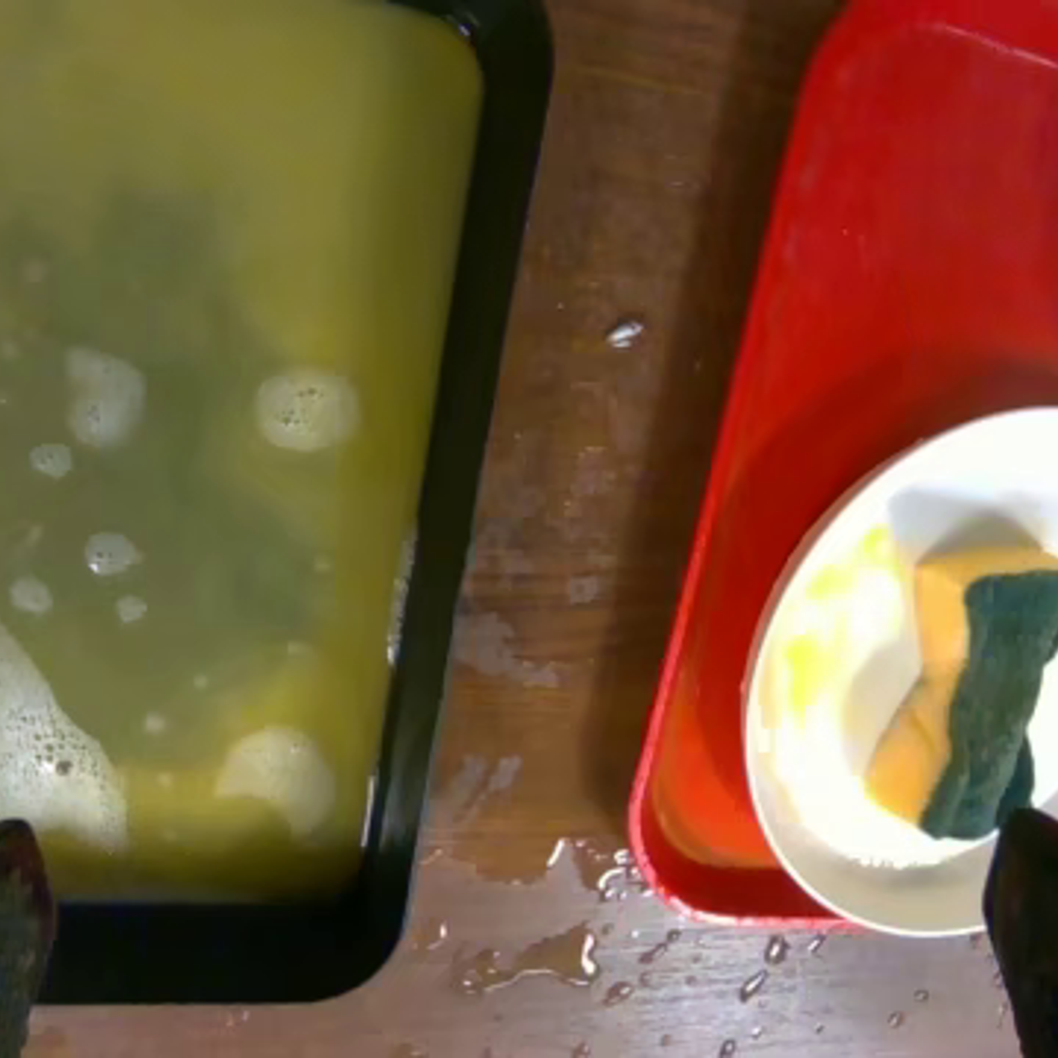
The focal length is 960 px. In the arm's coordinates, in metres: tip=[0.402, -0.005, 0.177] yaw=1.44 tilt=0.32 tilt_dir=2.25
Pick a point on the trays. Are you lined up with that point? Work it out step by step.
Trays: at (695, 853)
Going straight down, the gripper lands at: (374, 508)
Error right in the picture ≈ 0.105 m
Error up in the picture ≈ -0.124 m
Picture right, in the arm's axes = (cos(yaw), sin(yaw)) = (cos(1.44), sin(1.44)) = (0.130, 0.991)
Picture up, in the arm's axes = (-sin(yaw), cos(yaw)) = (-0.991, 0.130)
Move = error right × picture right + error up × picture up = 0.105 × (0.130, 0.991) + (-0.124) × (-0.991, 0.130) = (0.137, 0.088) m
Goal = tip + move = (0.402, -0.005) + (0.137, 0.088) = (0.539, 0.083) m
Length of the move = √(0.137² + 0.088²) = 0.163 m
Lined up (within 0.02 m)? 0.163 ≥ 0.02, so no
